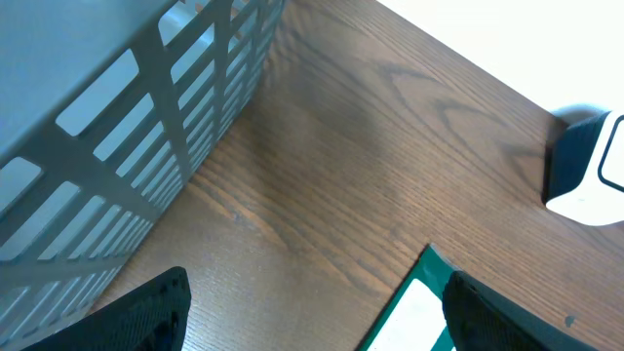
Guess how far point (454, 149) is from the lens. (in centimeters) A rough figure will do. 40 cm or so.
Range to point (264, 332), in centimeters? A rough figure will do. About 29 cm.
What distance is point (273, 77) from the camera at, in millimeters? Estimated at 365 mm.
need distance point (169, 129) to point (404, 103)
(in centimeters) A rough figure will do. Best guess: 32 cm.
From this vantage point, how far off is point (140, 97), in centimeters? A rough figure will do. Its depth is about 10 cm.
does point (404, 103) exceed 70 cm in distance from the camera no
